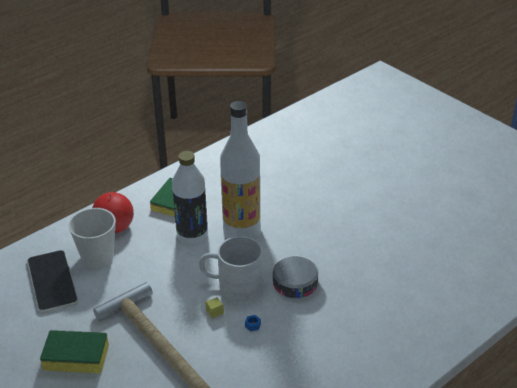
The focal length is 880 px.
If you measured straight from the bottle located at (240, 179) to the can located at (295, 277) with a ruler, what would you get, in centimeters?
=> Around 21 centimeters
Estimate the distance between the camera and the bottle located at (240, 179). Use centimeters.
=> Around 165 centimeters
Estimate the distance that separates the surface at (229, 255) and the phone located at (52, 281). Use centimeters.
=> Around 34 centimeters
